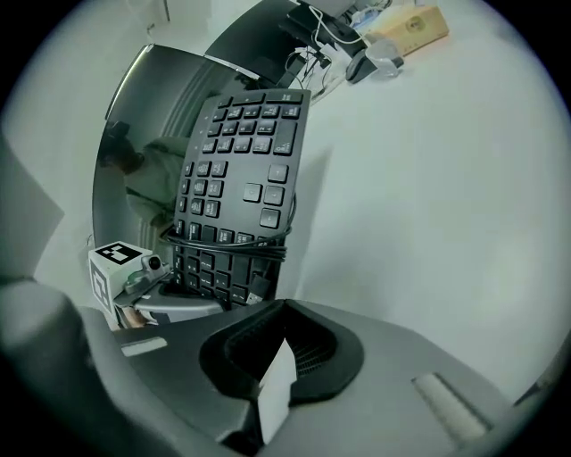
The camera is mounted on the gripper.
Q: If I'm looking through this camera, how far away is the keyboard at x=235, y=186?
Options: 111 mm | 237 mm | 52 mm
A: 111 mm
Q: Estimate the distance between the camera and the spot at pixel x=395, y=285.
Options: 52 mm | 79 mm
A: 79 mm
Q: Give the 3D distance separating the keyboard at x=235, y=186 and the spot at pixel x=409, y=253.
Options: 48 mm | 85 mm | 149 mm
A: 149 mm
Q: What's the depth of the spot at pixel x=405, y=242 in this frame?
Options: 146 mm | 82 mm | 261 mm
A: 82 mm
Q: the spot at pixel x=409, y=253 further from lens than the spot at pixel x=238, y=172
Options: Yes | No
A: No
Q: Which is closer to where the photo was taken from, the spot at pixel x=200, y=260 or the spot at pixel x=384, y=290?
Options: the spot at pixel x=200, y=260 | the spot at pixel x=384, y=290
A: the spot at pixel x=384, y=290
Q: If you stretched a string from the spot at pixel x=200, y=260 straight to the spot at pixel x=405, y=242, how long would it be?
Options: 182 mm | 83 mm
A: 182 mm
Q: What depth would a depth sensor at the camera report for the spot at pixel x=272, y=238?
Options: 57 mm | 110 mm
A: 110 mm
